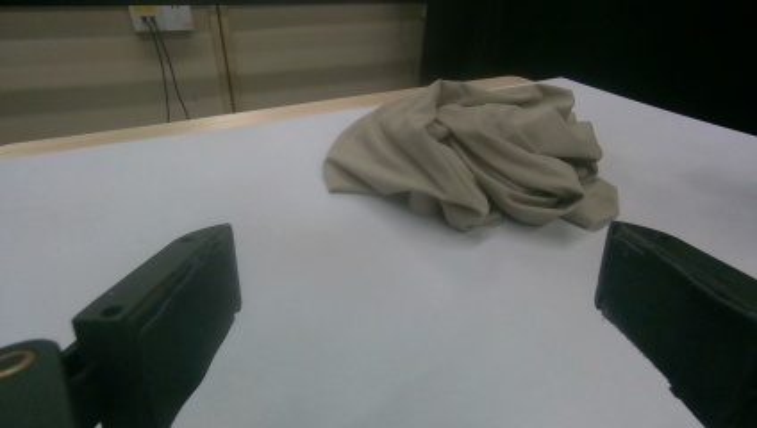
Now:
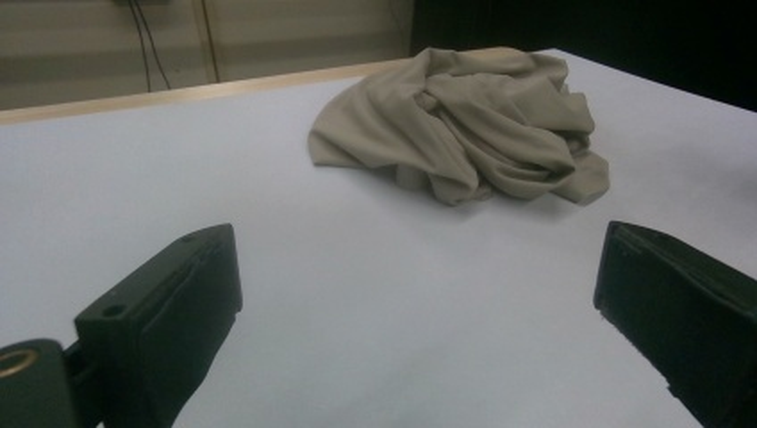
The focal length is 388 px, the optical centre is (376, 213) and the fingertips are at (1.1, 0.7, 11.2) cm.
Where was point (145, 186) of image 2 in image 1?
[165, 212]
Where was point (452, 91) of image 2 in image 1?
[462, 121]
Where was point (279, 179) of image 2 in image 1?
[295, 205]
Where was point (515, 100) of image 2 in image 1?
[523, 129]
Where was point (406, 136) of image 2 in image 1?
[418, 164]
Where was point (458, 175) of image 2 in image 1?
[469, 201]
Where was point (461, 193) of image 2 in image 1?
[472, 219]
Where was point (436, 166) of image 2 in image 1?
[448, 193]
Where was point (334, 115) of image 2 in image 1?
[349, 143]
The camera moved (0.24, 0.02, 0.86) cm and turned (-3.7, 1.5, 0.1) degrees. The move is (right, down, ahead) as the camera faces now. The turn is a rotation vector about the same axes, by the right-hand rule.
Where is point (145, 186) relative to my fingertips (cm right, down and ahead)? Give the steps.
In image 1: (165, 212)
Lens distortion: small
Corrected for the turn = (165, 212) rotated by (3.7, -1.5, -0.1) degrees = (151, 187)
Parallax in x = 151 - 145 = 6 px, too small to triangulate
Depth ≈ 27.4 cm
Right of the camera ≈ -16.5 cm
Down from the camera ≈ -1.9 cm
Offset = (right, down, depth) - fingertips = (-16.5, -1.9, 27.4) - (1.1, 0.7, 11.2) = (-17.6, -2.6, 16.2) cm
Between the fingers? no
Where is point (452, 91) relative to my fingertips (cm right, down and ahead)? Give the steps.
In image 1: (462, 121)
Lens distortion: small
Corrected for the turn = (462, 121) rotated by (3.7, -1.5, -0.1) degrees = (453, 95)
Parallax in y = 95 - 91 = 4 px, too small to triangulate
Depth ≈ 29.5 cm
Right of the camera = (x - centre x) × depth / focal length = (452 - 376) × 29.5 / 388 = 5.8 cm
Down from the camera = (y - centre y) × depth / focal length = (91 - 213) × 29.5 / 388 = -9.3 cm
Offset = (right, down, depth) - fingertips = (5.8, -9.3, 29.5) - (1.1, 0.7, 11.2) = (4.7, -10.0, 18.3) cm
Between the fingers? no
